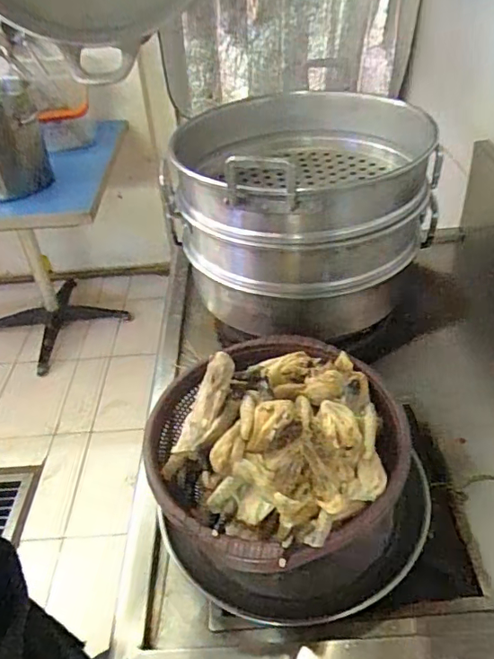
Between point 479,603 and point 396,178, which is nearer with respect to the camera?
point 479,603

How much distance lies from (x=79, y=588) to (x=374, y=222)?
4.537ft

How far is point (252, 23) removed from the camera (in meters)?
2.429

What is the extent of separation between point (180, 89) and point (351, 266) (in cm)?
200.4

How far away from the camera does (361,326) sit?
0.868 metres

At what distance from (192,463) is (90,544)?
3.706 feet

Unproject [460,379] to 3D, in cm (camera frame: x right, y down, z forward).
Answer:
(38.7, 9.0, 93.3)

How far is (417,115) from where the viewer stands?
34.22 inches

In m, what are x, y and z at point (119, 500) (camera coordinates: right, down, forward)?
(-0.418, 0.559, 1.681)

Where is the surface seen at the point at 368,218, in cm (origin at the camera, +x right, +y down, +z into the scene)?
(17.3, -15.7, 73.1)

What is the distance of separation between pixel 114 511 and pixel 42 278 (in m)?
1.392

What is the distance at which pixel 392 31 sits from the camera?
221.6cm

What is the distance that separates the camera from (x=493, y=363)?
2.955 ft

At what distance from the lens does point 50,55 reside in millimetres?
2207

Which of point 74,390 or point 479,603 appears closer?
point 479,603

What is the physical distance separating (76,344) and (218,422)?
1.911 m

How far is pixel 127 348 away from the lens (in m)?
2.347

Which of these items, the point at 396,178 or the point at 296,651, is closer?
the point at 296,651

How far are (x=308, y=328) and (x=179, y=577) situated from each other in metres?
0.425

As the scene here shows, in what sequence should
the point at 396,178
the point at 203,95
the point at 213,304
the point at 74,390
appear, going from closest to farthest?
the point at 396,178 → the point at 213,304 → the point at 74,390 → the point at 203,95

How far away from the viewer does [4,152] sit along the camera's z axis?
1714 millimetres

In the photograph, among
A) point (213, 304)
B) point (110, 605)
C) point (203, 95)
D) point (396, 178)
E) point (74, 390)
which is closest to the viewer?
point (396, 178)

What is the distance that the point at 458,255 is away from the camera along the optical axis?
1.169 metres
